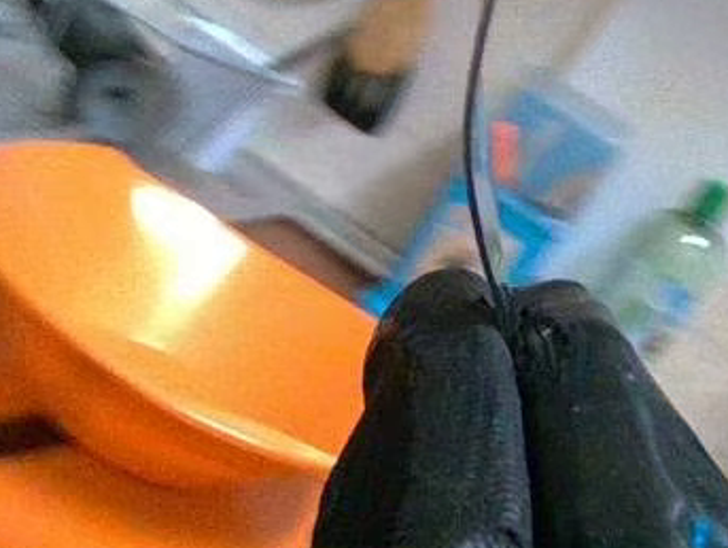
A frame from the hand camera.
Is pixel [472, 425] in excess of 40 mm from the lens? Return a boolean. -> true
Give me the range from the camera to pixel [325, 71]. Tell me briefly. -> Estimated at 804 mm.
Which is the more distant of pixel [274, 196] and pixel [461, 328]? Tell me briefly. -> My answer is pixel [274, 196].
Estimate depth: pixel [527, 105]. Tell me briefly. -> I'd estimate 714 mm.
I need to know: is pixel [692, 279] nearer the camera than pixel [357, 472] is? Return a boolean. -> false
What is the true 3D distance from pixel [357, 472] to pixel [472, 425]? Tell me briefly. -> Looks like 10 mm.
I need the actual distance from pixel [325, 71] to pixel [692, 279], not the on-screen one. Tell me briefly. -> About 383 mm.
